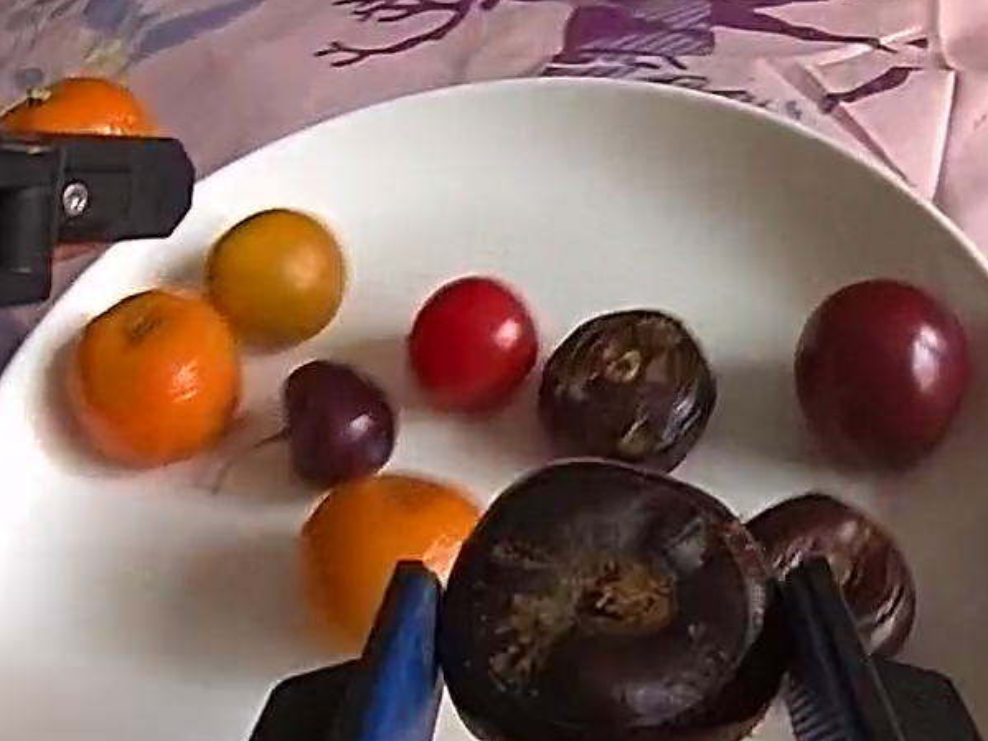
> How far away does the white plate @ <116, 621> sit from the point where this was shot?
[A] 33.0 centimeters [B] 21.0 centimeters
B
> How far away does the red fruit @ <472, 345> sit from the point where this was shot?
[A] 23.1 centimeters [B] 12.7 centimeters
A
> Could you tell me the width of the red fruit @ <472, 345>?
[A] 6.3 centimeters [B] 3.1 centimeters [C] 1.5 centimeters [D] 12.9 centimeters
B
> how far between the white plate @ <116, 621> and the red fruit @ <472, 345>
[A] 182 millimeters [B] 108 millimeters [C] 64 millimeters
B
